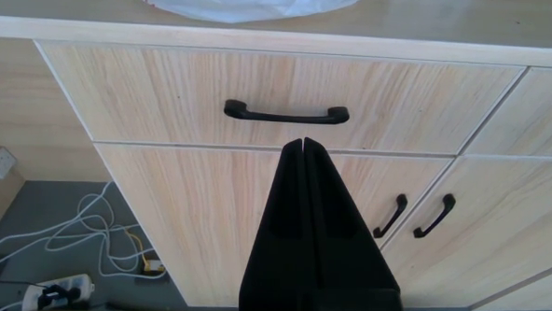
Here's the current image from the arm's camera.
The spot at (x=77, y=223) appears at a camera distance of 112 centimeters.
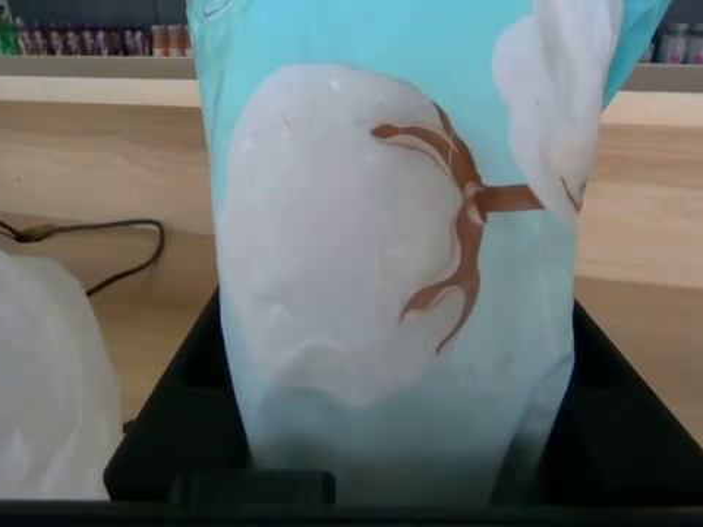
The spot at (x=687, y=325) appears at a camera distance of 38 centimeters.
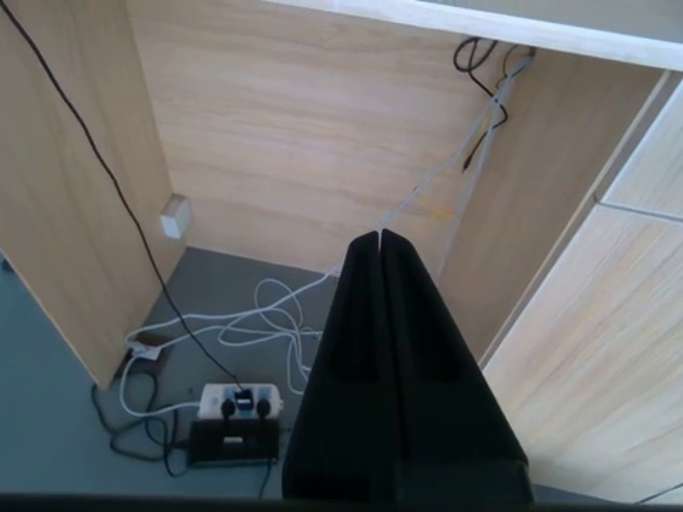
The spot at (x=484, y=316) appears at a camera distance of 72 centimeters.
